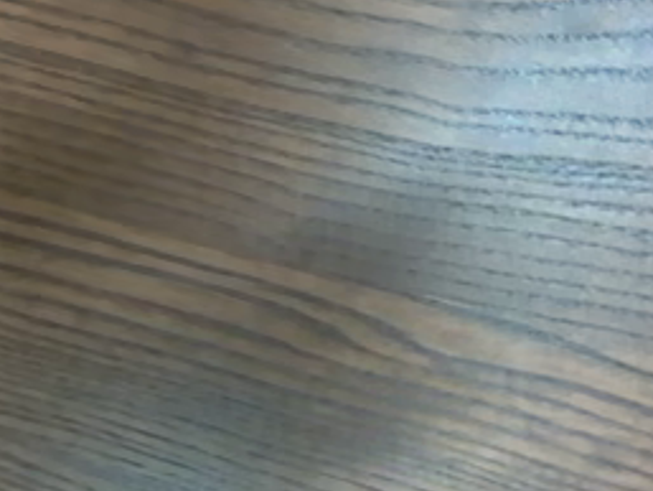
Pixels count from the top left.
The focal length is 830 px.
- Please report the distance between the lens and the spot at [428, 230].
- 22.5 centimetres
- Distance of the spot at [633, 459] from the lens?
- 23.5 centimetres
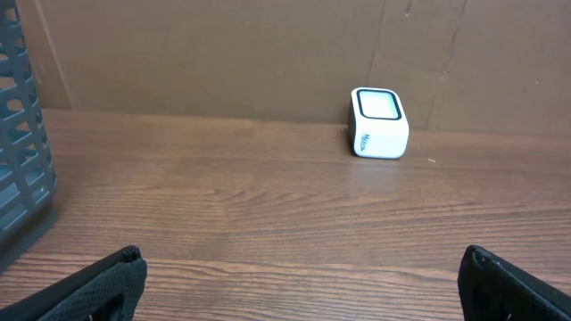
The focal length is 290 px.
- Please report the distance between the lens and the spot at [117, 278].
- 8.1 centimetres
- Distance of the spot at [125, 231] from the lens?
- 32.4 centimetres
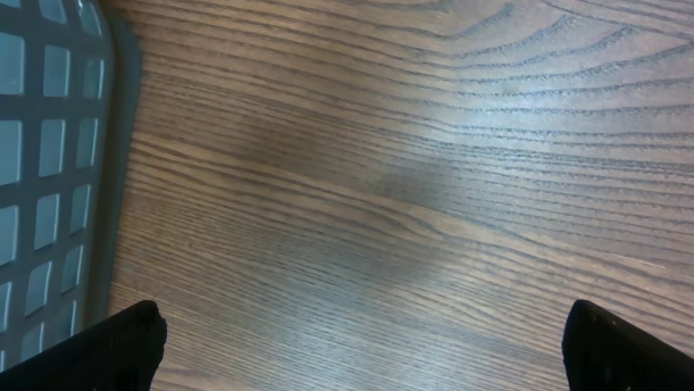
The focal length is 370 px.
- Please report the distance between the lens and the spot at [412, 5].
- 20.5 centimetres
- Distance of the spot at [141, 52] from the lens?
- 23.1 centimetres
